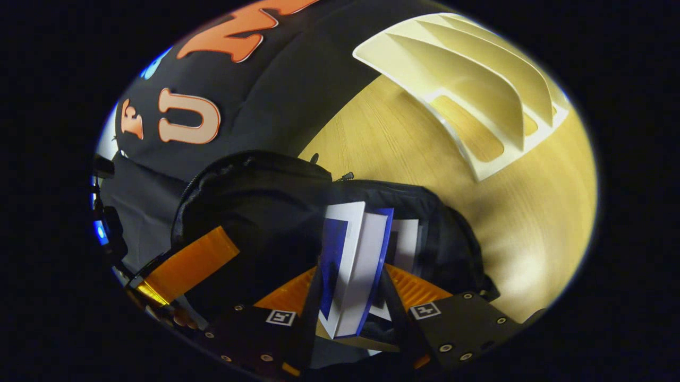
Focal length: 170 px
- Check if the surface at [476, 258] is closer to camera than the surface at [401, 101].
- Yes
- Depth estimate for the surface at [415, 305], please.
- 0.067m
- Ranking the surface at [455, 302] and the surface at [483, 233] by distance from the camera, which comes out farther?
- The surface at [483, 233]
- Give the depth of the surface at [344, 283] relative to the camera.
- 0.110m
- From the camera's point of view, is the surface at [427, 165] more than 0.2m away?
- Yes
- Quick check: how far is the surface at [427, 165] from the surface at [344, 283]?
- 0.237m
